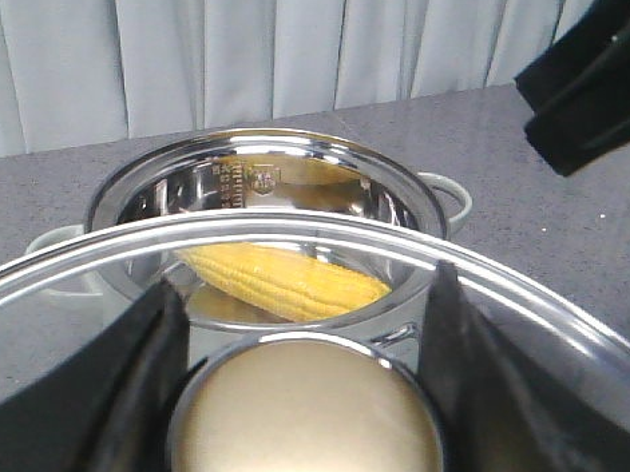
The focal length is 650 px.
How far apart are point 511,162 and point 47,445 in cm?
78.4

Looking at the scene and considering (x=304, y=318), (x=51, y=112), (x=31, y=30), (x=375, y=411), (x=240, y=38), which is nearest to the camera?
(x=375, y=411)

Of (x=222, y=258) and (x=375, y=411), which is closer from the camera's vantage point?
(x=375, y=411)

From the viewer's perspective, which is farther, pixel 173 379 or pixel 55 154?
pixel 55 154

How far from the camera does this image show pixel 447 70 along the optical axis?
3.124 feet

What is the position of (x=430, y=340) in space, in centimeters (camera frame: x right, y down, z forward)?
(2.1, 1.9, 12.1)

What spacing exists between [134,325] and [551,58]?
0.991 feet

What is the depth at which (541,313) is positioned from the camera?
0.601 ft

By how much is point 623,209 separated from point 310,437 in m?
0.715

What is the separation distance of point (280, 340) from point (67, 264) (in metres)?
0.109

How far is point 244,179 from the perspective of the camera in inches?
20.55

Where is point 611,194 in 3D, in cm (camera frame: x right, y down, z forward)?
(33.6, -4.7, 74.5)

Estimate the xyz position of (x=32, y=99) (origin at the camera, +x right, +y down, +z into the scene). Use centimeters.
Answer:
(-30.7, -14.9, 71.1)

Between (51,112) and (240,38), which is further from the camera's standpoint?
(240,38)

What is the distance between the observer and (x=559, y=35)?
39.46 inches

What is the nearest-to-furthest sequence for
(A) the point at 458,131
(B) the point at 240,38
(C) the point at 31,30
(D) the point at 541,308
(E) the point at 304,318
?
(D) the point at 541,308, (E) the point at 304,318, (C) the point at 31,30, (B) the point at 240,38, (A) the point at 458,131

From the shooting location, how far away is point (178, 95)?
78.5cm

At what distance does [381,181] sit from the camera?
484 millimetres

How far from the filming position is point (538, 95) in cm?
33.5

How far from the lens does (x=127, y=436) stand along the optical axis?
8.7 cm

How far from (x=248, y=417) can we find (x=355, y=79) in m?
0.833

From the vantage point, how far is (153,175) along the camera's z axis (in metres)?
0.467

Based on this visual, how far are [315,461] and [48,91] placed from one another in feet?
2.339
